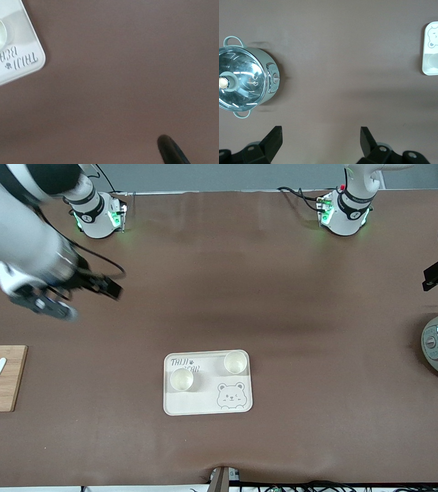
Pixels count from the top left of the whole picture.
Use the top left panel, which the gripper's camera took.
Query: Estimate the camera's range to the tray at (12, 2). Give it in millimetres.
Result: Somewhere near 528 millimetres.
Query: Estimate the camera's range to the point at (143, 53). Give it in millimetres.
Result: Somewhere near 579 millimetres.
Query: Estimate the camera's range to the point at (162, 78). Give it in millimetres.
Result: Somewhere near 596 millimetres.
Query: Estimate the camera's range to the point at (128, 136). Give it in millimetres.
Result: Somewhere near 624 millimetres.
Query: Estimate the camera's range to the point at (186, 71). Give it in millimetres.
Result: Somewhere near 597 millimetres.
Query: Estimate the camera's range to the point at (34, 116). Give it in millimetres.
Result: Somewhere near 595 millimetres.
